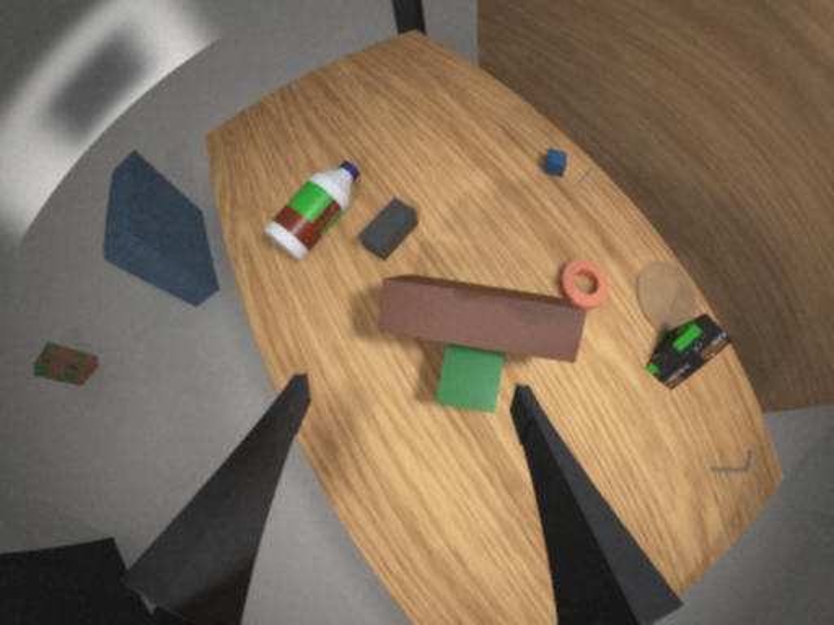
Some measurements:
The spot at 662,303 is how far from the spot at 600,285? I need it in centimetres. About 10.1 centimetres.
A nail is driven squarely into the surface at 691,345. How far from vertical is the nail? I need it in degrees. About 60 degrees.
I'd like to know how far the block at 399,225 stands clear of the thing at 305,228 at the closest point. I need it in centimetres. About 4.8 centimetres.
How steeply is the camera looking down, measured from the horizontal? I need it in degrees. About 72 degrees.
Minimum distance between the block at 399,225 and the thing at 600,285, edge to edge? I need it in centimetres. About 19.0 centimetres.
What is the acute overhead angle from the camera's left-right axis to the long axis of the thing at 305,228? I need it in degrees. About 54 degrees.
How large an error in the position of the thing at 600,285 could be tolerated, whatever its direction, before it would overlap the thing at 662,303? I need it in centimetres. About 5.0 centimetres.
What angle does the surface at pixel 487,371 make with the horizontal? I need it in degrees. About 0 degrees.
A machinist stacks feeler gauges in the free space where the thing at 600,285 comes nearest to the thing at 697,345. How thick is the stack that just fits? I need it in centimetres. About 9.3 centimetres.
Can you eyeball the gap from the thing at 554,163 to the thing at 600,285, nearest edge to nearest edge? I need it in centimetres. About 13.9 centimetres.
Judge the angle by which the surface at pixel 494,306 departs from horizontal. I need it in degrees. About 26 degrees.
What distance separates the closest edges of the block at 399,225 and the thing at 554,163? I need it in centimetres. About 19.6 centimetres.
